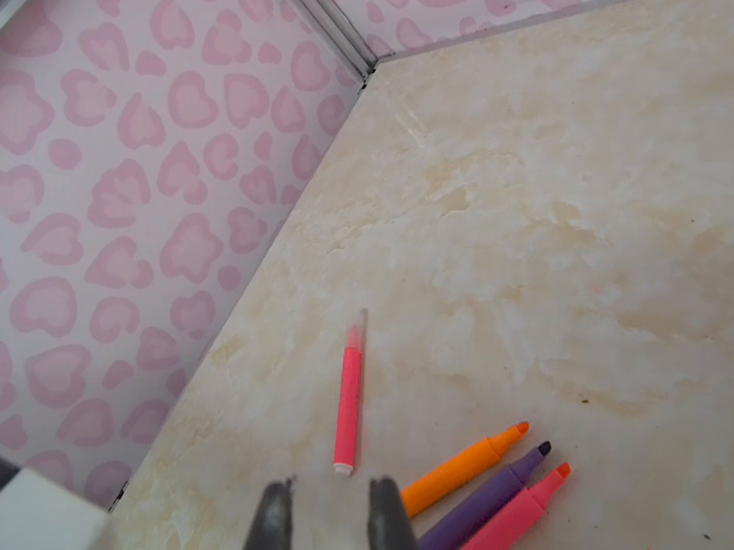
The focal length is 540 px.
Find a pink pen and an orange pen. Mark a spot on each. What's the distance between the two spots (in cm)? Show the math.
Pink pen: pixel (347, 437), depth ≈ 41.7 cm
Orange pen: pixel (458, 471), depth ≈ 34.0 cm
Gap across the image ≈ 6.8 cm
Depth gap = 41.7 − 34.0 = 7.7 cm
Distance = √(gap across the image² + depth gap²) = √(6.8² + 7.7²) = 10.3 cm
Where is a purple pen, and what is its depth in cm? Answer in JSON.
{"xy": [464, 520], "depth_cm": 31.9}
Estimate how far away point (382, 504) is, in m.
0.09
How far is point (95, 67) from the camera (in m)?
0.65
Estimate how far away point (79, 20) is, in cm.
63.7
